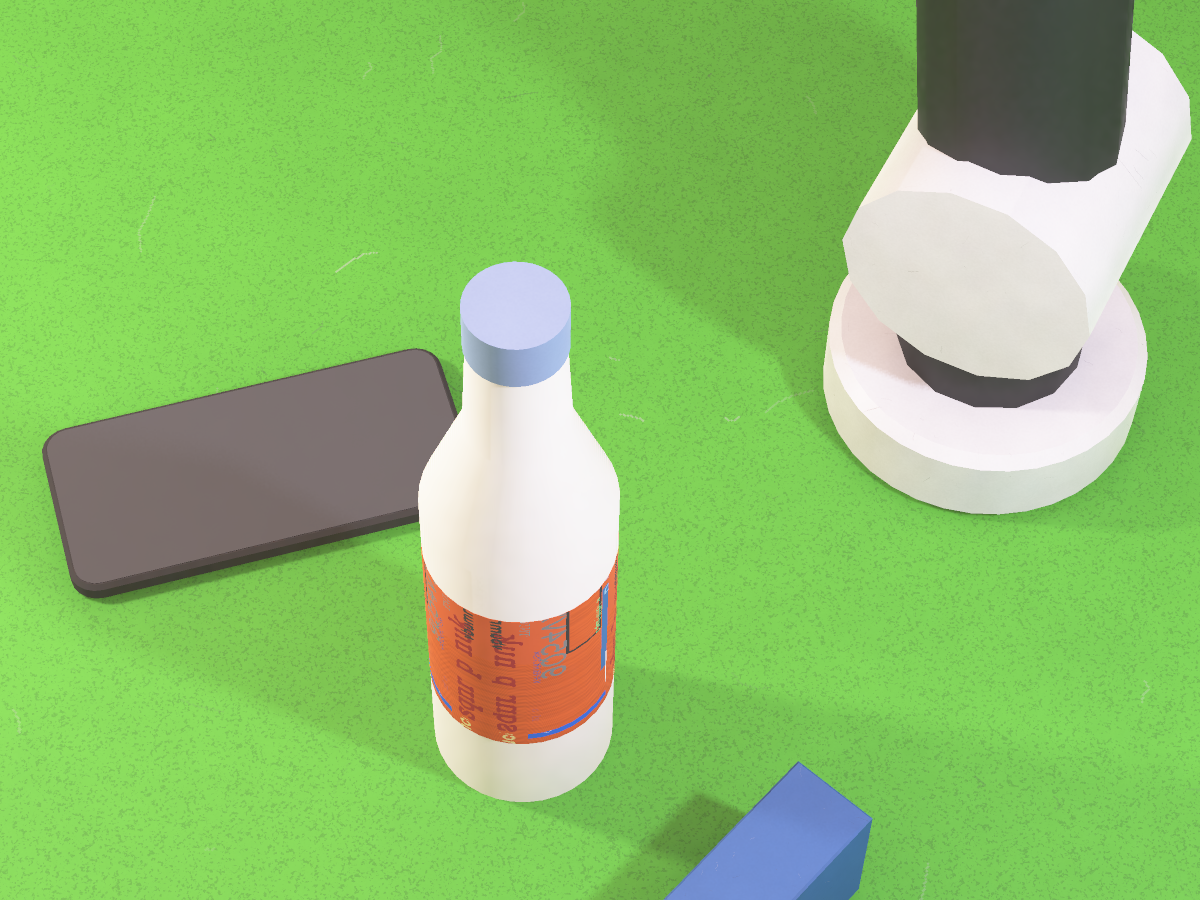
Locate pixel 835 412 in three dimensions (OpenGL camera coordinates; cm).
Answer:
(8.4, 1.3, -102.5)

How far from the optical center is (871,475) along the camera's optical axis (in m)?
1.023

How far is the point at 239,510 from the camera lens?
1.001 meters

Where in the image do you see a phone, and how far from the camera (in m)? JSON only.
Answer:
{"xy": [246, 472], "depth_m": 1.010}

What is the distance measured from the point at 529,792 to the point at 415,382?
0.559 feet

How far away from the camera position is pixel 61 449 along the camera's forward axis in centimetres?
101.5

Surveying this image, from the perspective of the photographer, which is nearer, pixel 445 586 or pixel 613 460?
pixel 445 586

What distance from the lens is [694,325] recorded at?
3.477 ft

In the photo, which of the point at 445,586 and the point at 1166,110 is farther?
the point at 1166,110

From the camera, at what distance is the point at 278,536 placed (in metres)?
0.995

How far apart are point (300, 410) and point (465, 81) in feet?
0.571

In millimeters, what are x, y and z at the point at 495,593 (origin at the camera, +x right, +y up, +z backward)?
(-31, -42, -840)

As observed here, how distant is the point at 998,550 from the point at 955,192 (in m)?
0.163

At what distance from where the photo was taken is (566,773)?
939 millimetres

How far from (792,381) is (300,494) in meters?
0.185

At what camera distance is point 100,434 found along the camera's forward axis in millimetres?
1018

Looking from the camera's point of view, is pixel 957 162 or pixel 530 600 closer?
pixel 530 600

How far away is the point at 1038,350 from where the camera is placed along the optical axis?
93.3 cm
